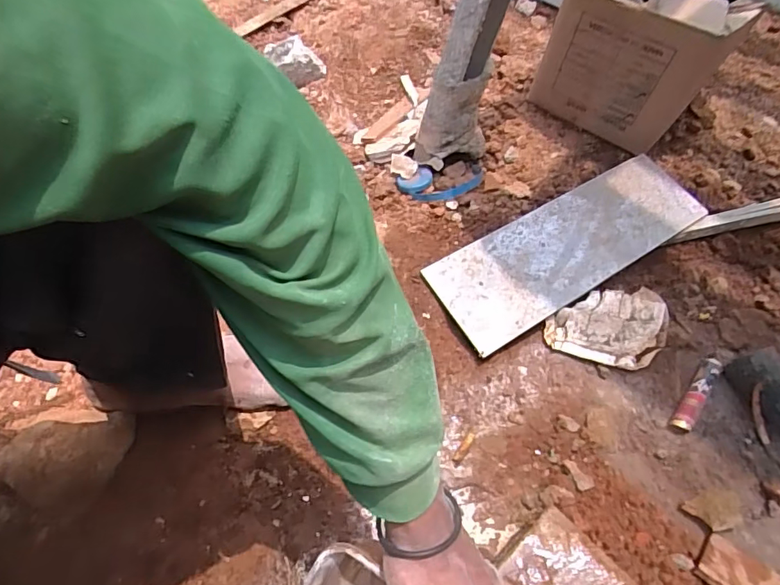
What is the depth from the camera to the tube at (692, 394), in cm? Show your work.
Edges: (716, 358), (678, 430)
True size parallel to the image plane ~ 10.5 cm
Apparent size = sqrt((716 - 678)**2 + (430 - 358)**2) = 81 px
Focal length ~ 510 px
Depth = focal length * true size / apparent size = 510 * 10.5 / 81 = 66.1 cm
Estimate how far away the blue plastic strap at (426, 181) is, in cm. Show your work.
Edges: (396, 178), (481, 182)
True size parallel to the image plane ~ 12.8 cm
Apparent size = sqrt((481 - 396)**2 + (182 - 178)**2) = 85 px
Depth = focal length * true size / apparent size = 510 * 12.8 / 85 = 76.8 cm
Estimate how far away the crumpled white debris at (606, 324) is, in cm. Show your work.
Edges: (543, 330), (667, 330)
True size parallel to the image plane ~ 16.8 cm
Apparent size = 667 - 543 = 124 px
Depth = focal length * true size / apparent size = 510 * 16.8 / 124 = 69.1 cm
